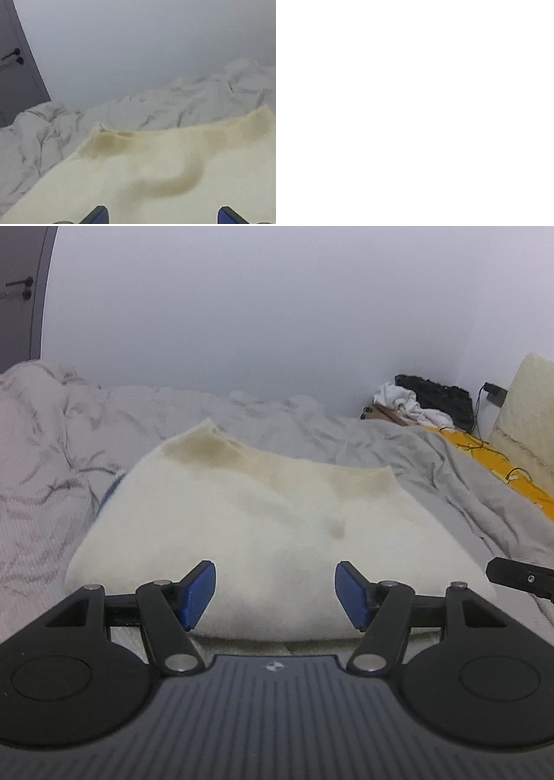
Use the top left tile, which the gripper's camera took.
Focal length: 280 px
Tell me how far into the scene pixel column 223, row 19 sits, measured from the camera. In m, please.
1.18

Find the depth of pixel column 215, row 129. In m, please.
0.45

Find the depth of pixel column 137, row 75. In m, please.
1.40

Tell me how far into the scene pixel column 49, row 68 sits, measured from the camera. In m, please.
1.56

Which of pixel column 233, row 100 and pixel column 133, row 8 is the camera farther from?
pixel column 133, row 8

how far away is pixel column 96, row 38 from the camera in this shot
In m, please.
1.40

